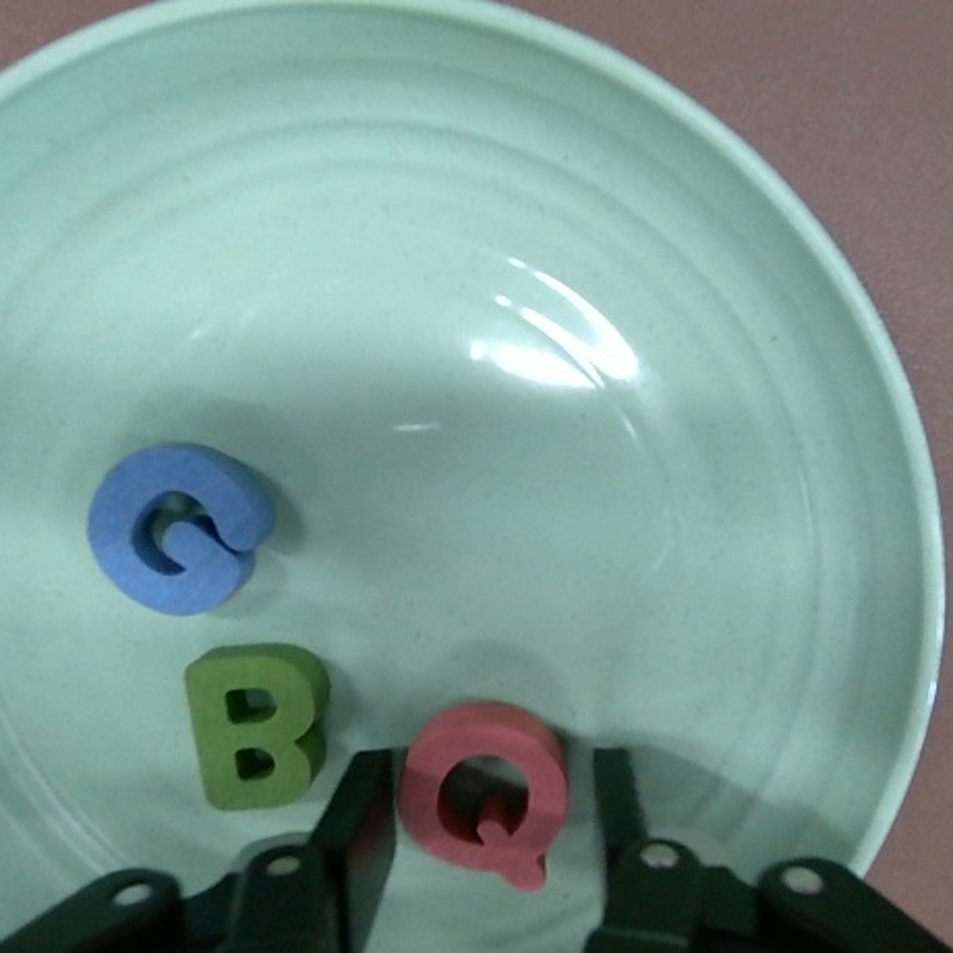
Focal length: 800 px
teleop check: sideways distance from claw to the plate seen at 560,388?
1.4 centimeters to the right
